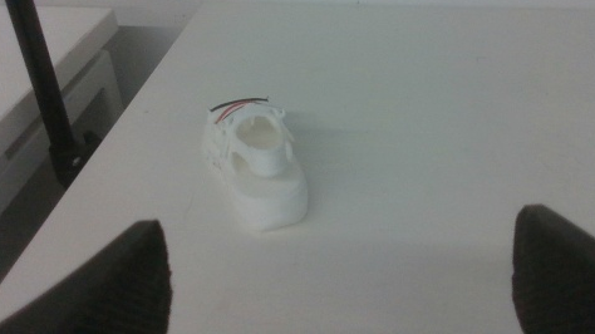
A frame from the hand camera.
Q1. How much do the fingers need to go left or right to get in line with the black pole seen at (28, 33) in centimeters? Reply in plain English.
A1. 22.8 cm left, approximately.

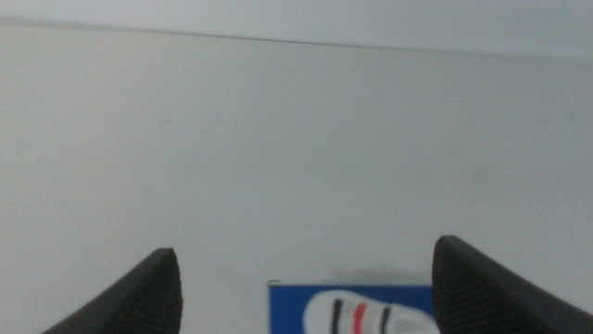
Q2. How much do the fingers need to go left or right to get in line with the shoe seen at (372, 316) in centimeters? Reply in plain English.
A2. 6.8 cm right, approximately.

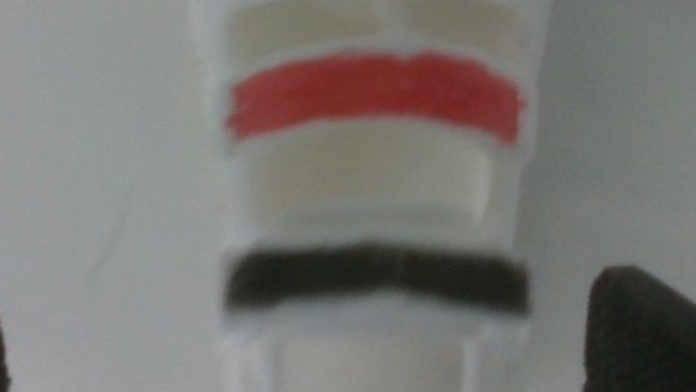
Q3. How much do the fingers need to go left or right to get in line with the shoe seen at (374, 91) in centimeters? Reply in plain English.
A3. 0.7 cm right, approximately.

